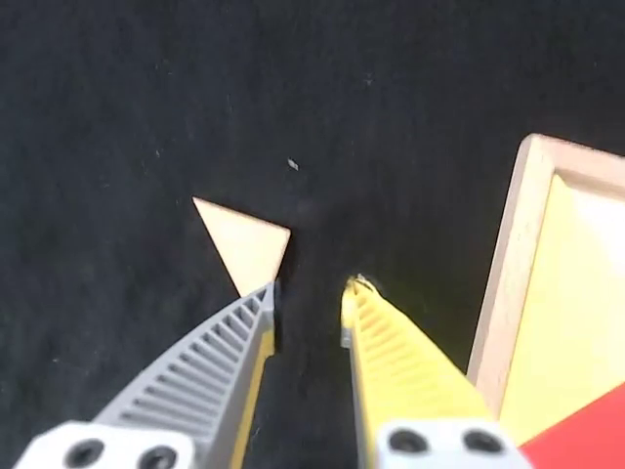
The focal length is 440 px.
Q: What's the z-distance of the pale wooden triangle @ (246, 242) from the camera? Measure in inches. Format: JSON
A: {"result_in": 5.9}
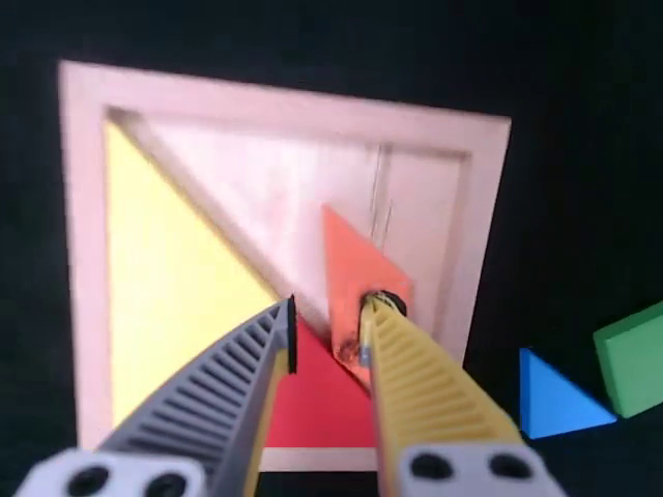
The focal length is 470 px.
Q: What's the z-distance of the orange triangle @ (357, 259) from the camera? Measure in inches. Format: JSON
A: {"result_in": 5.7}
